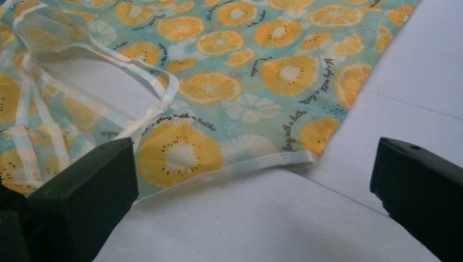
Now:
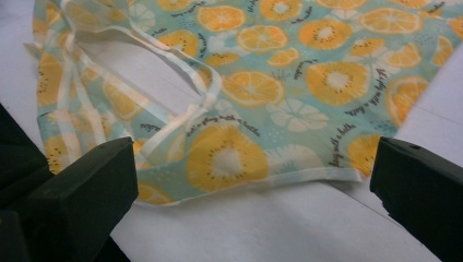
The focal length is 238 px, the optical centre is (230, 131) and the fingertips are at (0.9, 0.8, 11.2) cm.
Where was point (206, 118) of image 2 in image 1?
[161, 117]
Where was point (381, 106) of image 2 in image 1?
[331, 92]
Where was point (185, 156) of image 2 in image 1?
[137, 154]
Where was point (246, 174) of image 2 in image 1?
[200, 166]
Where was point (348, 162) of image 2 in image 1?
[300, 144]
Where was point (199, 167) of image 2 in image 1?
[153, 163]
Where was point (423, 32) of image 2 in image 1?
[364, 23]
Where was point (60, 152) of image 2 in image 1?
[14, 165]
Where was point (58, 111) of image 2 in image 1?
[14, 128]
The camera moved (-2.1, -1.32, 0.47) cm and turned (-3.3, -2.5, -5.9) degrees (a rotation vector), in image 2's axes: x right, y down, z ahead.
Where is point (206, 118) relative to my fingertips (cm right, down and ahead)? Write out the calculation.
In image 1: (161, 117)
Lens distortion: small
Without the rotation = (161, 117) rotated by (3.3, 2.5, 5.9) degrees = (174, 97)
Parallax in x = 174 - 206 = -32 px
Pixels from centre = 174 - 230 = -56 px
Depth = (focal length * move right - pixels from centre * move ahead) / parallax = (238 * (-2.1) - (-56) * 0.47) / (-32) = (-499.8 - (-26.32)) / (-32) = -473.48 / (-32) = 14.8 cm
Right of the camera = (x - centre x) * depth / focal length = (206 - 230) * 14.8 / 238 = -1.5 cm
Down from the camera = (y - centre y) * depth / focal length = (118 - 131) * 14.8 / 238 = -0.8 cm
From the fingertips = (right, down, depth) - fingertips = (-1.5, -0.8, 14.8) - (0.9, 0.8, 11.2) = (-2.4, -1.6, 3.6) cm
Between the fingers? no
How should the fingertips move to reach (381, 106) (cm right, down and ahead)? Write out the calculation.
In image 1: (331, 92)
Lens distortion: small
Without the rotation = (331, 92) rotated by (3.3, 2.5, 5.9) degrees = (349, 88)
Parallax in x = 349 - 381 = -32 px
Pixels from centre = 349 - 230 = 119 px
Depth = (focal length * move right - pixels from centre * move ahead) / parallax = (238 * (-2.1) - 119 * 0.47) / (-32) = (-499.8 - 55.93) / (-32) = -555.73 / (-32) = 17.4 cm
Right of the camera: about 11.2 cm
Down from the camera: about -1.9 cm
From the fingertips = (right, down, depth) - fingertips = (11.2, -1.9, 17.4) - (0.9, 0.8, 11.2) = (10.3, -2.7, 6.2) cm
Between the fingers? no
